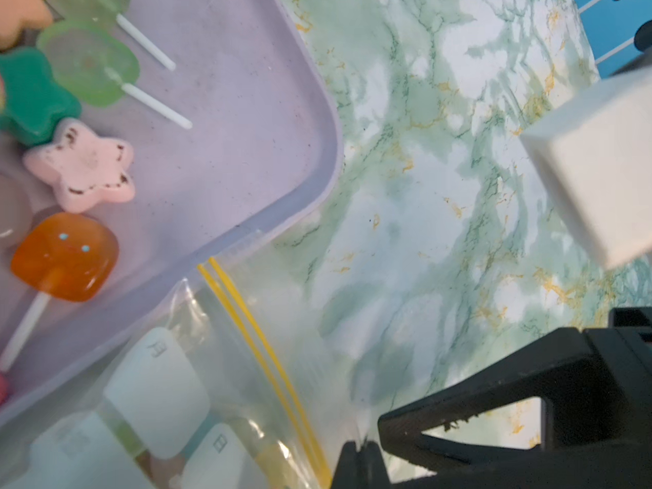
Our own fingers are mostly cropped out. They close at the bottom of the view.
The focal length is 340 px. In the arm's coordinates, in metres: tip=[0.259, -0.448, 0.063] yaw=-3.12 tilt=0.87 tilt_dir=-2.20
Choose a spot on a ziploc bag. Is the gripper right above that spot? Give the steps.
Ziploc bag: at (170, 487)
Going straight down, the gripper lands at: (285, 426)
Offset right in the picture ≈ -0.044 m
Offset up in the picture ≈ 0.000 m
Picture right, in the arm's axes = (cos(yaw), sin(yaw)) = (cos(-3.12), sin(-3.12)) = (-1.000, -0.022)
Picture up, in the arm's axes = (-sin(yaw), cos(yaw)) = (0.022, -1.000)
Move = offset right × picture right + offset up × picture up = -0.044 × (-1.000, -0.022) + 0.000 × (0.022, -1.000) = (0.044, 0.001) m
Target = tip + move = (0.259, -0.448) + (0.044, 0.001) = (0.303, -0.447) m
Length of the move = √(0.044² + 0.001²) = 0.044 m
Lined up (within 0.02 m)? 0.044 ≥ 0.02, so no
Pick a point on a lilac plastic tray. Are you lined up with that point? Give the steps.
Lilac plastic tray: at (232, 178)
Going straight down, the gripper lands at: (285, 426)
Offset right in the picture ≈ -0.025 m
Offset up in the picture ≈ 0.086 m
Picture right, in the arm's axes = (cos(yaw), sin(yaw)) = (cos(-3.12), sin(-3.12)) = (-1.000, -0.022)
Picture up, in the arm's axes = (-sin(yaw), cos(yaw)) = (0.022, -1.000)
Move = offset right × picture right + offset up × picture up = -0.025 × (-1.000, -0.022) + 0.086 × (0.022, -1.000) = (0.027, -0.085) m
Target = tip + move = (0.259, -0.448) + (0.027, -0.085) = (0.286, -0.533) m
Length of the move = √(0.027² + (-0.085)²) = 0.089 m
Lined up (within 0.02 m)? 0.089 ≥ 0.02, so no
